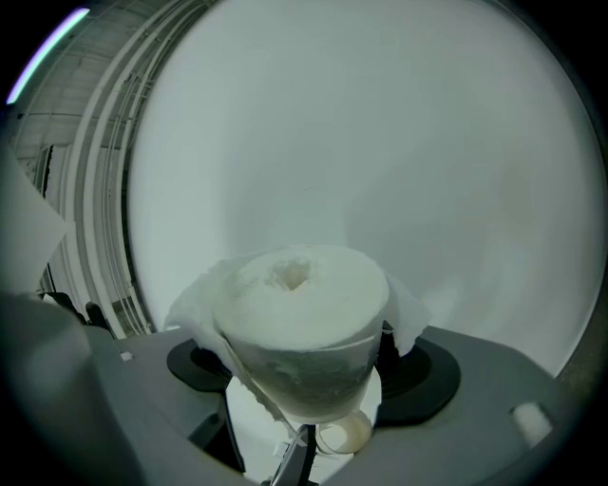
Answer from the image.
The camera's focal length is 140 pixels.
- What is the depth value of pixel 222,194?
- 171 millimeters
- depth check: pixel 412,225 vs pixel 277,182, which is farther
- pixel 277,182
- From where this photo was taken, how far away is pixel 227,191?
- 167 millimeters
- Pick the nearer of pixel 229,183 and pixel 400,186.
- pixel 400,186
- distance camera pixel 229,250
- 190 millimeters
